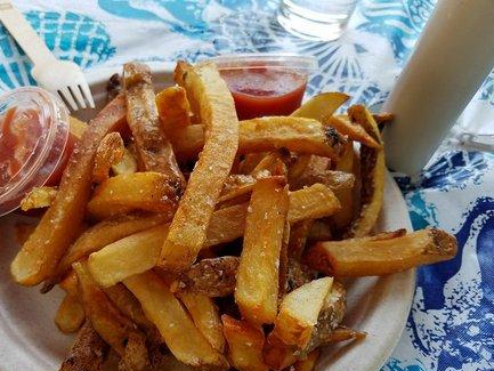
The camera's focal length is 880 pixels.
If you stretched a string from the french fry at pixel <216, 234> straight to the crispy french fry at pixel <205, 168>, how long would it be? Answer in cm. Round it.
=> 3 centimetres
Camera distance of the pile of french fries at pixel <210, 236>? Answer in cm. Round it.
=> 40 centimetres
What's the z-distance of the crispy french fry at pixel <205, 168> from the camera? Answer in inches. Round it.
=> 15 inches
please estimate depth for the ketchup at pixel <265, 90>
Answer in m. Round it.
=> 0.49 metres
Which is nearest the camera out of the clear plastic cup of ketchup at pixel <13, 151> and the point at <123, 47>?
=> the clear plastic cup of ketchup at pixel <13, 151>
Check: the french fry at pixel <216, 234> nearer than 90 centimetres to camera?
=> yep
